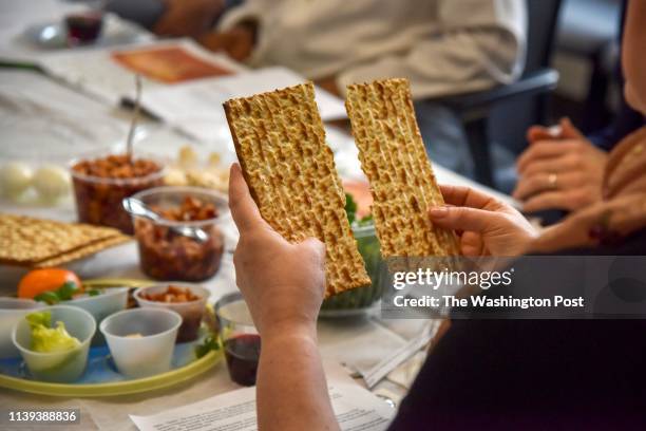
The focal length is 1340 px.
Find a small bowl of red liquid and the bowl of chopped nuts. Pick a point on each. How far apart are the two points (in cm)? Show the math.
Small bowl of red liquid: at (239, 338), depth ≈ 121.8 cm
Bowl of chopped nuts: at (181, 232), depth ≈ 140.6 cm
Gap across the image ≈ 11.8 cm
Depth gap = 140.6 − 121.8 = 18.8 cm
Straight-line distance = √(gap across the image² + depth gap²) = √(11.8² + 18.8²) = 22.2 cm
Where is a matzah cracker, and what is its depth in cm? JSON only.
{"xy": [296, 176], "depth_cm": 110.9}
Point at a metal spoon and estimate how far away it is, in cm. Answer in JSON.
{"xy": [155, 217], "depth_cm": 139.0}
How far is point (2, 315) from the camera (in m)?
1.207
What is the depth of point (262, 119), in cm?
110.0
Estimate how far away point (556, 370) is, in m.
0.962
